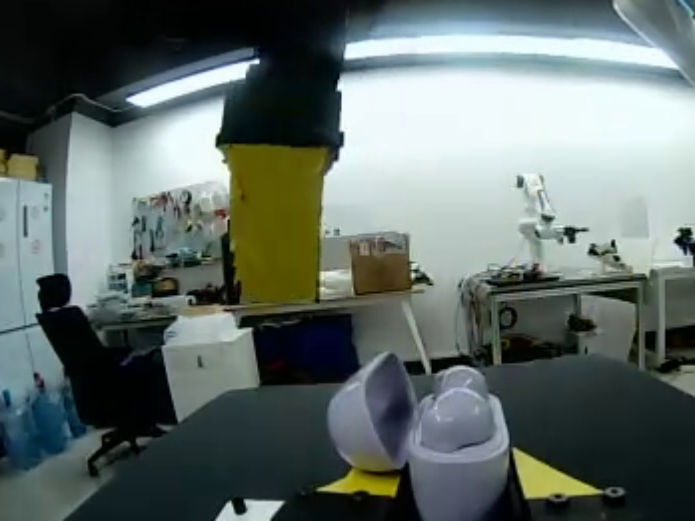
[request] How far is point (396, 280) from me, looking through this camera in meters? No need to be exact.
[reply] about 2.4 meters
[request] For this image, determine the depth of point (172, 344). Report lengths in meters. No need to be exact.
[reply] about 2.1 meters
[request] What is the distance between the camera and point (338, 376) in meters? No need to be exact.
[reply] about 2.8 meters
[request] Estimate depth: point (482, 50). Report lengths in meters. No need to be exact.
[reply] about 2.8 meters
